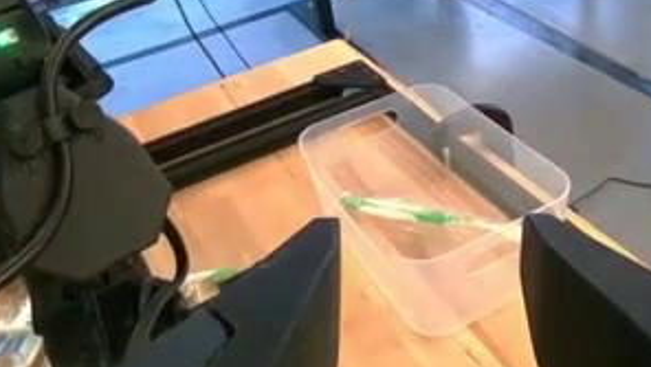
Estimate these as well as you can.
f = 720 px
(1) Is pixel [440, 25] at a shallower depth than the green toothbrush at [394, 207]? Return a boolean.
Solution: false
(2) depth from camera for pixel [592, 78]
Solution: 2.33 m
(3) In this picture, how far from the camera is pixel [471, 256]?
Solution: 0.48 m
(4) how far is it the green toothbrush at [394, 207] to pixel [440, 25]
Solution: 2.36 m
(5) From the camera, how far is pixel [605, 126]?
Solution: 2.11 m
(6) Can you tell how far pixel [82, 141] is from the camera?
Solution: 0.30 m
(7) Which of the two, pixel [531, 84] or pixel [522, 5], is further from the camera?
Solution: pixel [522, 5]
